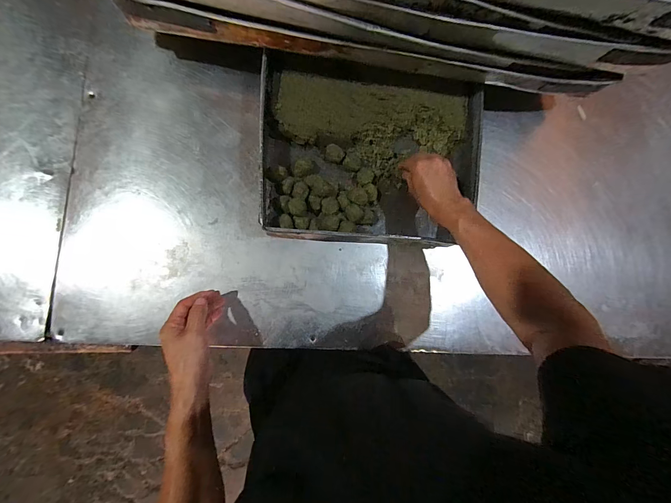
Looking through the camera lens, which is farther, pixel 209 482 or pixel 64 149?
pixel 64 149

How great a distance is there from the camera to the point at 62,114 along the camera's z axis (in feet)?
1.601

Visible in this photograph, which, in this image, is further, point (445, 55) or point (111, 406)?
point (111, 406)

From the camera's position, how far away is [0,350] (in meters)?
0.481

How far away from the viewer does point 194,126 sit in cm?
51.1

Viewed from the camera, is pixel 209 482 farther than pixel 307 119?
No

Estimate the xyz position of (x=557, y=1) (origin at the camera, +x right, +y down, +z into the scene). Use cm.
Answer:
(26.4, -29.7, 36.0)

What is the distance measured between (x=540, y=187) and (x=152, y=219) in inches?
28.30

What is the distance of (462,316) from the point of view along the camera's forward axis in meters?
0.560

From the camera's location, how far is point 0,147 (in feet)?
1.534

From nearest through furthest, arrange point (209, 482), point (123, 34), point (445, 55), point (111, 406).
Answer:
point (209, 482)
point (445, 55)
point (123, 34)
point (111, 406)

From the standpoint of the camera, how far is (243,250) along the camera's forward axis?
1.685 feet

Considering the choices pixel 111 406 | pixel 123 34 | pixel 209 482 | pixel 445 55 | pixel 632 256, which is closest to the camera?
pixel 209 482

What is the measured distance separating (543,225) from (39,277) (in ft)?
2.879

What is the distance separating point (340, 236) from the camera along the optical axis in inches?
19.38

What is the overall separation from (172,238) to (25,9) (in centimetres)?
44.0

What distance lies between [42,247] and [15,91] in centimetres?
24.7

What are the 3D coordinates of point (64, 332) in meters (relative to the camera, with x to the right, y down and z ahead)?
(-0.424, 0.127, 0.475)

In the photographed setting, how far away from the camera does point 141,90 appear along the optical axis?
1.647ft

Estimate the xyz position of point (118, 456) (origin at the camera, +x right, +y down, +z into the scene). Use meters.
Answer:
(-0.946, 0.890, 1.320)

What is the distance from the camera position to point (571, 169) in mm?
622

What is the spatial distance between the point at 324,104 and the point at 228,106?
16.4 cm

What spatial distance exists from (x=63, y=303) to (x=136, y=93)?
35.7cm
